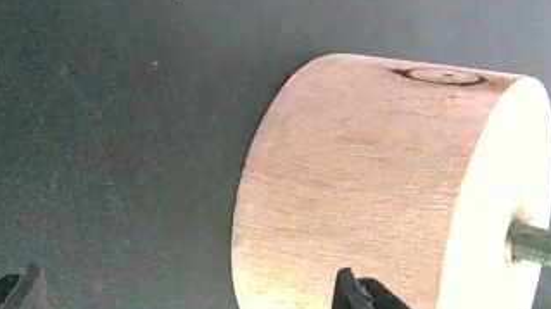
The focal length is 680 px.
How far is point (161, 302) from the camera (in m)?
0.14
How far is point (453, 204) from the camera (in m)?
0.13
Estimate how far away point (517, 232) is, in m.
0.15
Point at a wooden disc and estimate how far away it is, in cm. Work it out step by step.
Pixel: (389, 170)
Edges: (237, 198), (504, 231)
Apparent span = sqrt((504 - 237)**2 + (231 - 198)**2) = 269 px
Physical span ~ 6.0 cm
Distance from the camera = focal length * physical span / apparent span = 680 * 6.0 / 269 = 15.2 cm
